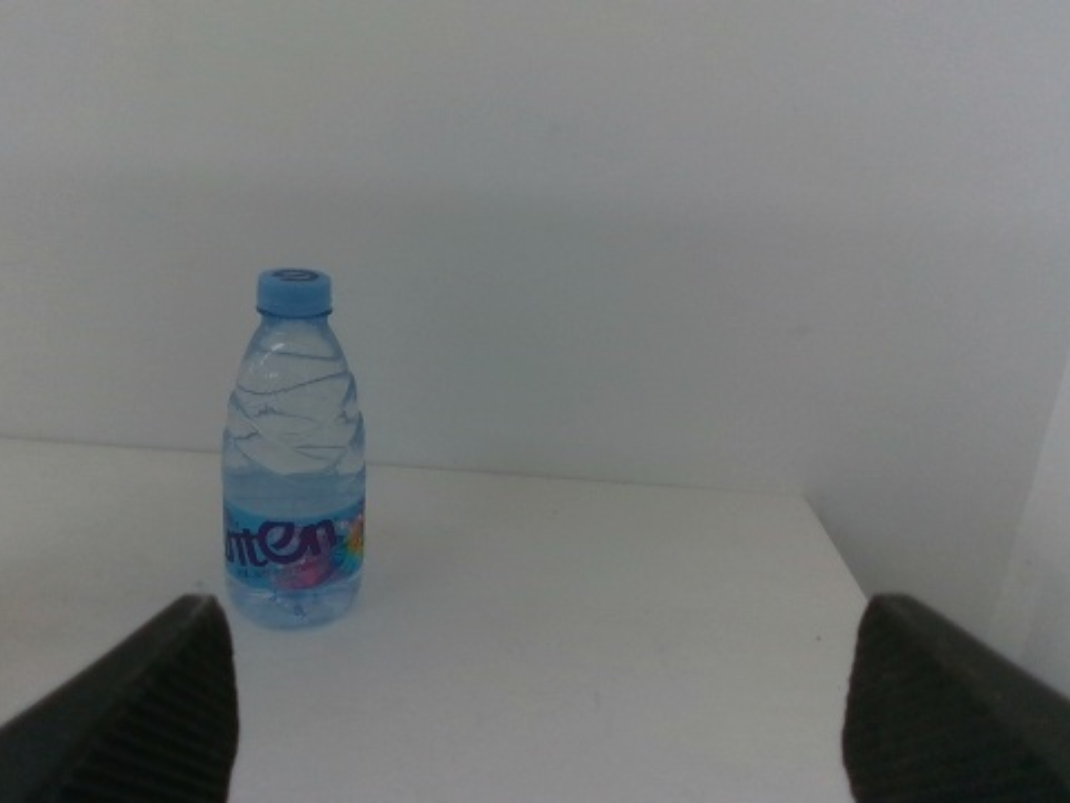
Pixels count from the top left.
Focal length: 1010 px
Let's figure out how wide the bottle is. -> 61 mm
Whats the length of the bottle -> 164 mm
